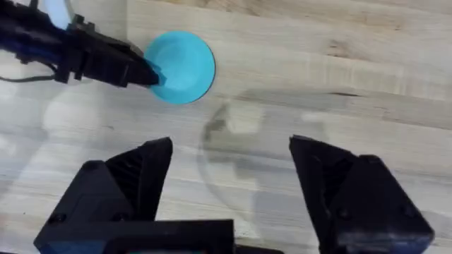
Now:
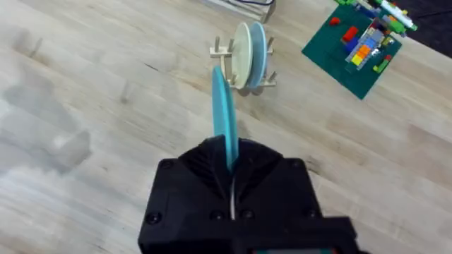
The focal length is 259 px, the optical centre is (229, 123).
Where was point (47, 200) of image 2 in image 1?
[66, 176]
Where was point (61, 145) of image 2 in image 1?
[53, 119]
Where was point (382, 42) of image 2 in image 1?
out of view
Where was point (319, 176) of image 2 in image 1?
[350, 59]
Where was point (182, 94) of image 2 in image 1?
[160, 16]
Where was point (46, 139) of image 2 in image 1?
[36, 117]
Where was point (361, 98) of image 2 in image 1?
out of view
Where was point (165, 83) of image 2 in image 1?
[135, 10]
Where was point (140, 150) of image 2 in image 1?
[137, 96]
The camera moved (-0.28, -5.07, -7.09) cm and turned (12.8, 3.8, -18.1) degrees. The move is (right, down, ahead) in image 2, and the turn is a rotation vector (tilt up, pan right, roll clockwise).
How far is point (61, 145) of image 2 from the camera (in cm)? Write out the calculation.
Match in image 1: (53, 119)
Lens distortion: small
Corrected for the turn = (53, 119) rotated by (-12.8, -3.8, 18.1) degrees = (29, 117)
Shift in x = 29 - 61 = -32 px
Pixels from centre = 29 - 229 = -200 px
Depth = (focal length * move right - pixels from centre * move ahead) / shift = (259 * (-0.28) - (-200) * (-7.09)) / (-32) = (-72.52 - 1418) / (-32) = -1490.52 / (-32) = 46.6 cm
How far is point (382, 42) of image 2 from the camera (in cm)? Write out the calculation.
Match in image 1: out of view, so can't triangulate
Depth by eye ~ 54.0 cm
